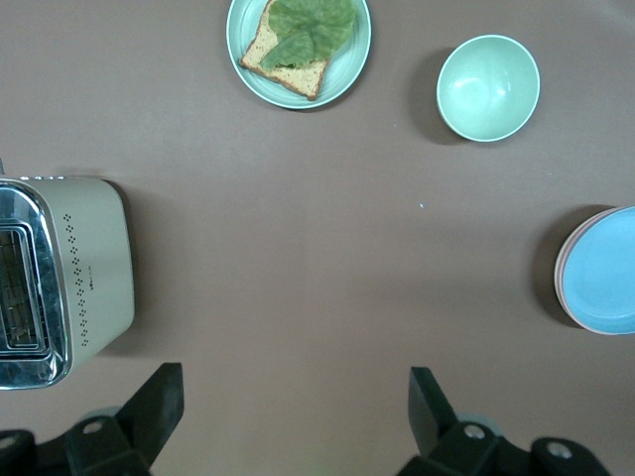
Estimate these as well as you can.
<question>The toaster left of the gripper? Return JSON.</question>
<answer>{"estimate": true}</answer>
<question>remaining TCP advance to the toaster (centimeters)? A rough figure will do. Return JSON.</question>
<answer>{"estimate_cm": 29}</answer>
